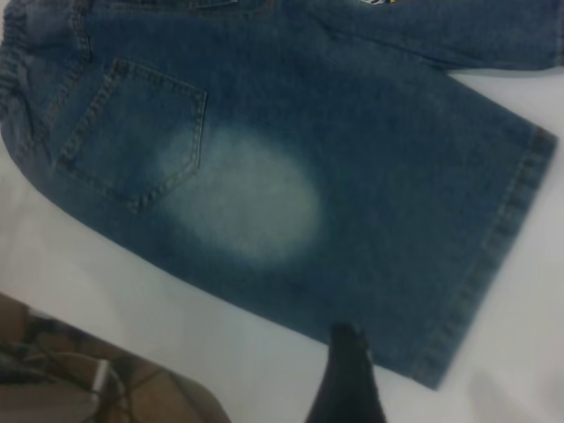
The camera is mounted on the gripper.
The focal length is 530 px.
What's the z-distance of the spot at (317, 225) from the camera? Reply in plain English.

0.408 m from the camera.

distance from camera to the spot at (404, 400)? Reply in plain English.

0.358 m from the camera.

What is the distance between the camera and the spot at (454, 307)? Reply in plain English.

I'd say 0.359 m.

Which one's further back, the spot at (109, 219) or the spot at (297, 359)? Reply in plain English.

The spot at (109, 219), it's more distant.

distance from camera to the spot at (222, 320)? Reply in plain English.

I'd estimate 0.416 m.

